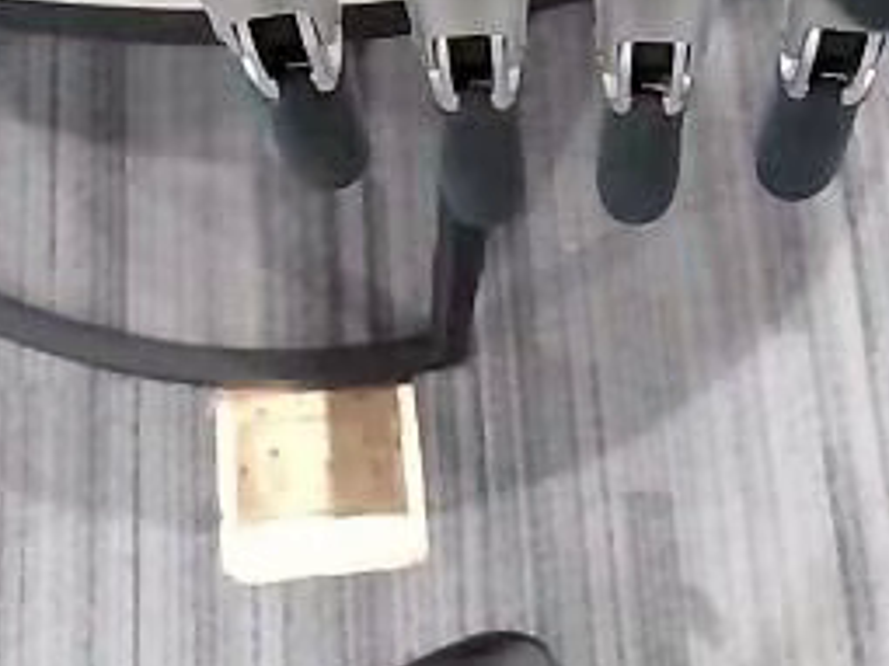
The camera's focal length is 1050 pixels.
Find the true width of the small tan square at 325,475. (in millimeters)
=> 111 millimeters
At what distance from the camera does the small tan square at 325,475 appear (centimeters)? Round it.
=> 59 centimeters
